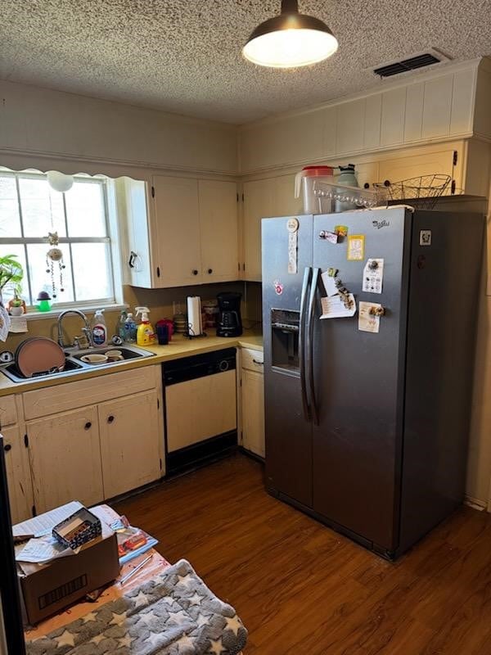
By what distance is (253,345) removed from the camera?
3.19m

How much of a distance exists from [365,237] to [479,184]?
2.74 ft

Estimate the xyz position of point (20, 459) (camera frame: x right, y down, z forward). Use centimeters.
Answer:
(-118, 69, 241)

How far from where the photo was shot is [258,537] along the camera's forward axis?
2545mm

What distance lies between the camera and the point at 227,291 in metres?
3.91

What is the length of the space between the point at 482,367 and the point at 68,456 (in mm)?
2429

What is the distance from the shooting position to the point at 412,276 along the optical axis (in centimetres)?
210

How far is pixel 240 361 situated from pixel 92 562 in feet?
6.78

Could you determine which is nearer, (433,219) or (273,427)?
(433,219)

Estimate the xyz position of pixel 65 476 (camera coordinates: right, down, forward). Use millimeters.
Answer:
(-1018, 838, 2590)

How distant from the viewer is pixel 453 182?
2.40 meters

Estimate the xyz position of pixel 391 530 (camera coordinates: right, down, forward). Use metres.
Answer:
(0.73, 1.01, 2.29)

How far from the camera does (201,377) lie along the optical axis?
316cm

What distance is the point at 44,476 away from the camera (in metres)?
2.51

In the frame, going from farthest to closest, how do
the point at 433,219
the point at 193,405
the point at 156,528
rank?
1. the point at 193,405
2. the point at 156,528
3. the point at 433,219

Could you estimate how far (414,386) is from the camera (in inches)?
88.0

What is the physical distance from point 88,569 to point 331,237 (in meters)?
1.74

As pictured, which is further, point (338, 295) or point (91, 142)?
point (91, 142)

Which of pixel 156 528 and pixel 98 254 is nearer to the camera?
pixel 156 528

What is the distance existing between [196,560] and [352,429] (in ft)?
3.45

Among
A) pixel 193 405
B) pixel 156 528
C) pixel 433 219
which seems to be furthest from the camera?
pixel 193 405

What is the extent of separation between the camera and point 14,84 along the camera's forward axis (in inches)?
98.8

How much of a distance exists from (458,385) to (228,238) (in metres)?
1.99
